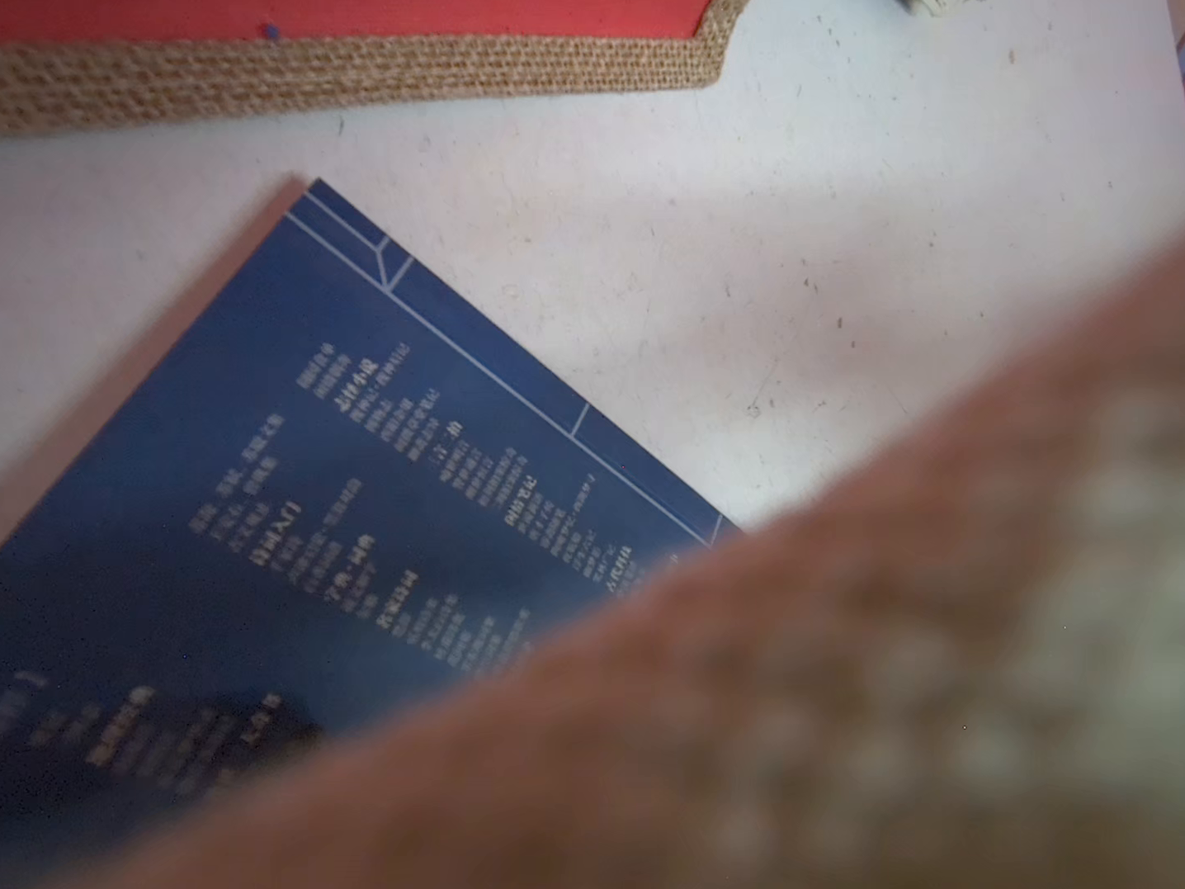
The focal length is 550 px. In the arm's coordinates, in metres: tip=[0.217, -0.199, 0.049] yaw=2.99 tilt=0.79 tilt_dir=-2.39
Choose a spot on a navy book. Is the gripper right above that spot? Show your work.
Navy book: at (353, 499)
Spot straight below the gripper: (525, 705)
Offset right in the picture ≈ -0.038 m
Offset up in the picture ≈ 0.042 m
Picture right, in the arm's axes = (cos(yaw), sin(yaw)) = (cos(2.99), sin(2.99)) = (-0.989, 0.151)
Picture up, in the arm's axes = (-sin(yaw), cos(yaw)) = (-0.151, -0.989)
Move = offset right × picture right + offset up × picture up = -0.038 × (-0.989, 0.151) + 0.042 × (-0.151, -0.989) = (0.031, -0.047) m
New position = tip + move = (0.217, -0.199) + (0.031, -0.047) = (0.248, -0.246) m
Distance to move = √(0.031² + (-0.047)²) = 0.056 m
Lined up (within 0.02 m)? 0.056 ≥ 0.02, so no
